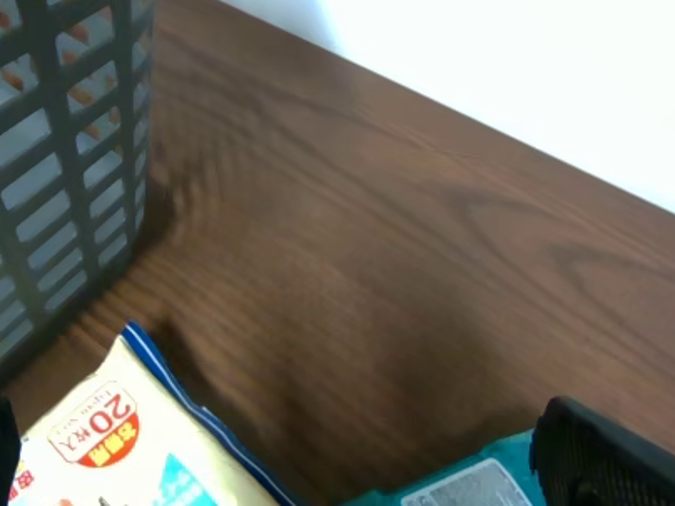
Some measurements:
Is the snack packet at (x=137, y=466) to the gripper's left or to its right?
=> Left
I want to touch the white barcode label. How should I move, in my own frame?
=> 9.5 centimeters right; 15.0 centimeters down; 10.1 centimeters forward
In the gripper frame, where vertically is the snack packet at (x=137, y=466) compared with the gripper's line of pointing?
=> 12.5 centimeters down
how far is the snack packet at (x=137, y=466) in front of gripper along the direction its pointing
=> Approx. 9.9 centimeters
